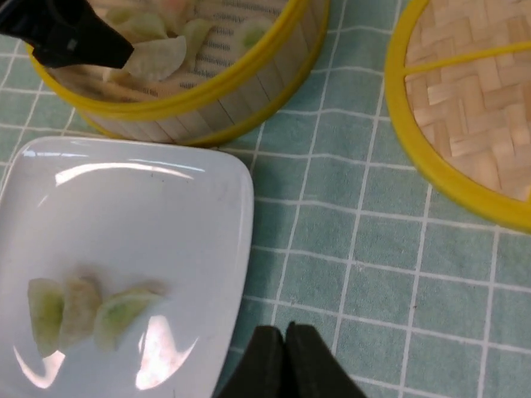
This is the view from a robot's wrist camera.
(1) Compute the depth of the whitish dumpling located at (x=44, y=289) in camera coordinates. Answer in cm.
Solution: Estimated at 43.6 centimeters.
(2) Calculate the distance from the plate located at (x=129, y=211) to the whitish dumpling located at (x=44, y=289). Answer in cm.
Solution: Roughly 9.2 centimeters in a straight line.
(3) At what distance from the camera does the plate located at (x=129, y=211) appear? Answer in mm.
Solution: About 463 millimeters.
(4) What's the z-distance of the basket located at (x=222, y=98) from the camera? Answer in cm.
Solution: About 40.8 centimeters.
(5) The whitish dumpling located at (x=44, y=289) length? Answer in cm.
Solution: I make the whitish dumpling located at (x=44, y=289) about 6.1 centimeters.
